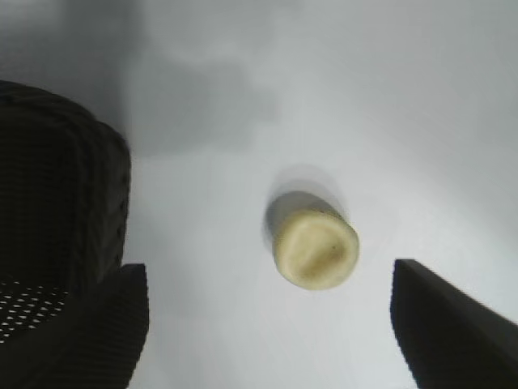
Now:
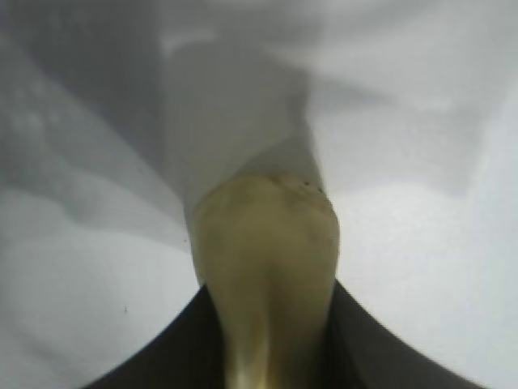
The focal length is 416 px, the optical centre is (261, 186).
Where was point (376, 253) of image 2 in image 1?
[364, 249]
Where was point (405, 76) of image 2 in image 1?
[373, 167]
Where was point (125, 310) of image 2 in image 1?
[234, 280]
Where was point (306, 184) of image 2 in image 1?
[334, 210]
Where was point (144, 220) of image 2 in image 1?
[259, 223]
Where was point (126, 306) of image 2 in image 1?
[236, 277]
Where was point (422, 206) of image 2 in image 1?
[383, 225]
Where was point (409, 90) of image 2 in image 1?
[375, 173]
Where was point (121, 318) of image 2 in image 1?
[231, 285]
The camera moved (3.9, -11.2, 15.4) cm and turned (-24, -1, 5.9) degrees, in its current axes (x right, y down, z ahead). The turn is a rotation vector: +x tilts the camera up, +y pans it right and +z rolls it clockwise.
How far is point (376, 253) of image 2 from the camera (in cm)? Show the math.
Match in image 1: (364, 249)
Lens distortion: small
Corrected for the turn = (364, 249) rotated by (24, 1, -5.9) degrees = (372, 60)
Shift in y = 60 − 253 = -193 px
Pixels from centre = 60 − 186 = -126 px
Depth = (focal length × move down − pixels from centre × move ahead) / shift = (416 × (-11.2) − (-126) × 15.4) / (-193) = (-4659.2 − (-1940.4)) / (-193) = -2718.8 / (-193) = 14.1 cm
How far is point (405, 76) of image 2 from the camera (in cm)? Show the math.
Match in image 1: (373, 167)
Lens distortion: small
Corrected for the turn = (373, 167) rotated by (24, 1, -5.9) degrees = (383, -37)
Shift in y = -37 − 76 = -113 px
Pixels from centre = -37 − 186 = -223 px
Depth = (focal length × move down − pixels from centre × move ahead) / shift = (416 × (-11.2) − (-223) × 15.4) / (-113) = (-4659.2 − (-3434.2)) / (-113) = -1225 / (-113) = 10.8 cm
